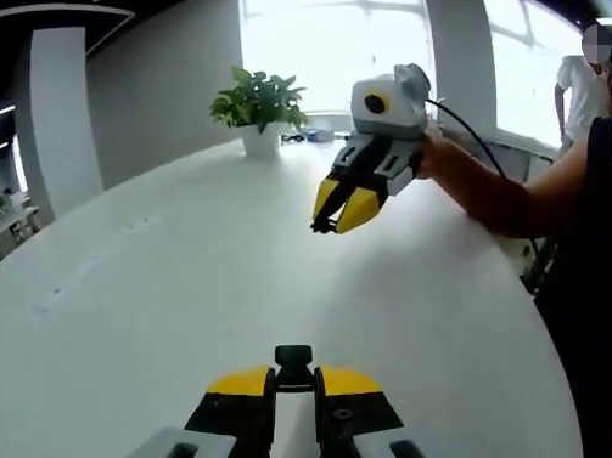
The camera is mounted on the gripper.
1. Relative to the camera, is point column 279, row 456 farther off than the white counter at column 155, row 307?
no
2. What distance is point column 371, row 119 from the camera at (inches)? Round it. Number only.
10
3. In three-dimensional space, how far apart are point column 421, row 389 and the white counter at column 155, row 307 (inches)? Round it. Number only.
10
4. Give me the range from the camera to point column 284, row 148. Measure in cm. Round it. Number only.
108
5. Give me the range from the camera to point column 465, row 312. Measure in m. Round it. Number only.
0.19
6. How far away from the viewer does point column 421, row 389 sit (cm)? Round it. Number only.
14
